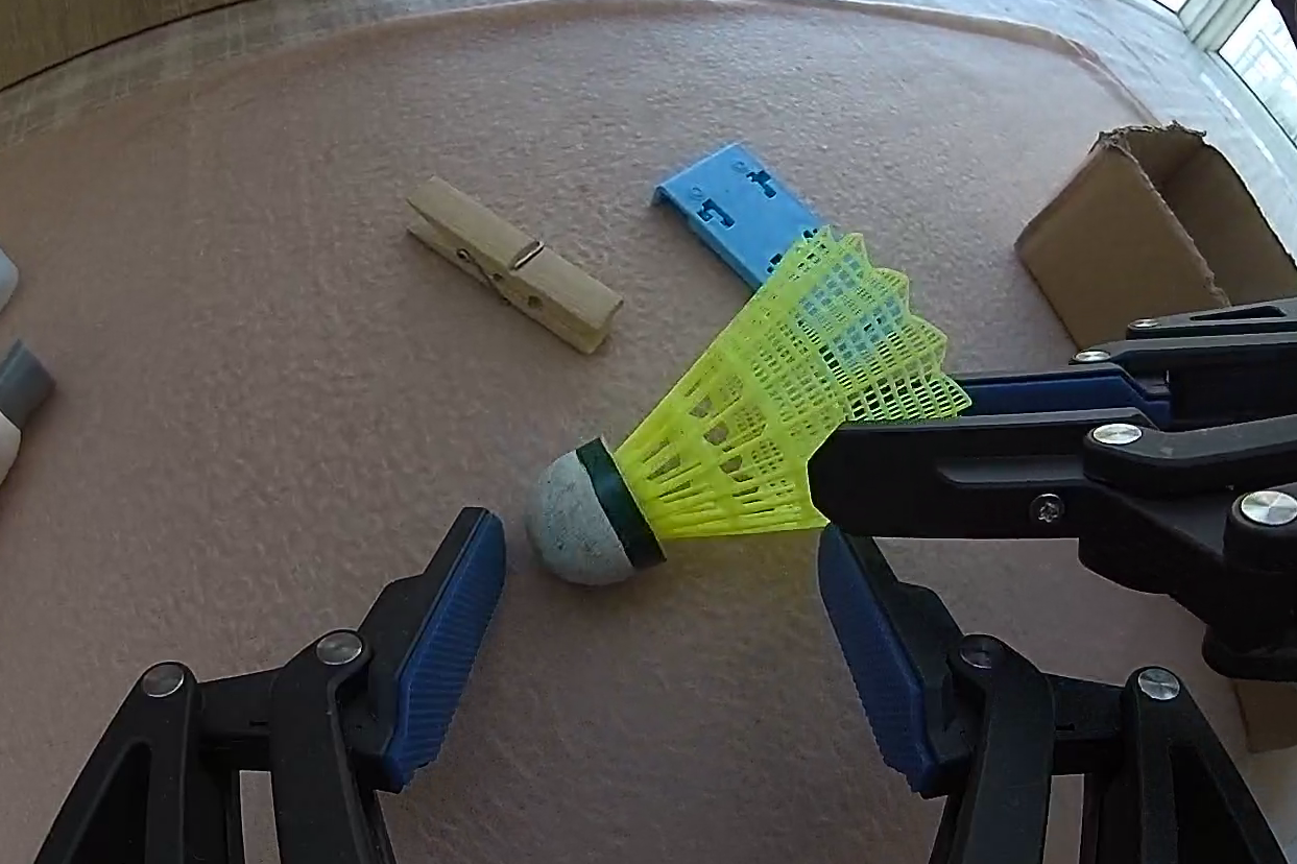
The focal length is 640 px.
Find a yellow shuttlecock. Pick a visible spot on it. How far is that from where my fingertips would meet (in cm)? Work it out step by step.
Where the fingertips would meet: pixel (662, 518), depth ≈ 13.1 cm
Yellow shuttlecock: pixel (830, 349), depth ≈ 11.5 cm
Forward = object depth − fingertip depth = 11.5 − 13.1 = -1.6 cm
Right of the fingertips ≈ 3.1 cm
Down from the fingertips ≈ -3.5 cm
Straight-line distance = √(forward² + right² + down²) = √((-1.6)² + 3.1² + (-3.5)²) = 4.9 cm
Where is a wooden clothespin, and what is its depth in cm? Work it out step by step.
Location: (500, 255)
Edges: (493, 287), (528, 234)
Size in the image = √((528 − 493)² + (287 − 234)²) = 64 px
Physical size ≈ 1.5 cm
Depth = focal length × physical size ÷ size in the image = 640 × 1.5 ÷ 64 = 15.0 cm
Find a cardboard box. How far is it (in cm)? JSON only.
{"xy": [1155, 225], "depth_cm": 16.0}
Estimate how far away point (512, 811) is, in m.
0.095
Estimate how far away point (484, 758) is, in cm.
9.9
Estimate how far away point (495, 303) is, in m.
0.149
